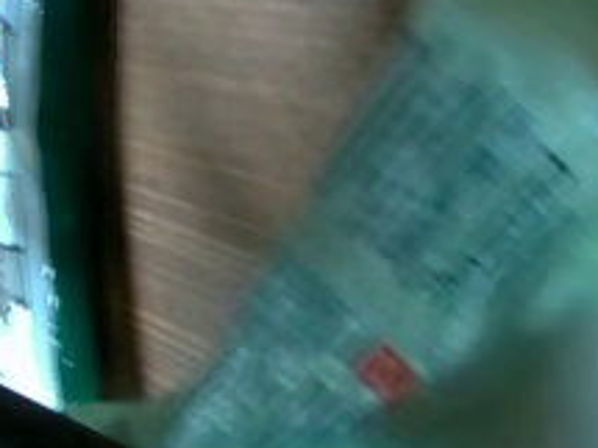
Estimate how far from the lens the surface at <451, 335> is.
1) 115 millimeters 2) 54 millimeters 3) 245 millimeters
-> 1)
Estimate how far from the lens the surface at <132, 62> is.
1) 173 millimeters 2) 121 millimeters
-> 1)
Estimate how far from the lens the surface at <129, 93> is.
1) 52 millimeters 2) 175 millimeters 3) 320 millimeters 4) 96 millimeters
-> 2)
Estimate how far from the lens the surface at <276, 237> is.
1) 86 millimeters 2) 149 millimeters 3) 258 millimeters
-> 2)
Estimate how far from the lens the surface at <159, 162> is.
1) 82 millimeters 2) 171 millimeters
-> 2)
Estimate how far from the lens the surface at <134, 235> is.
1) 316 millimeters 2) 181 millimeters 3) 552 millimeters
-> 2)
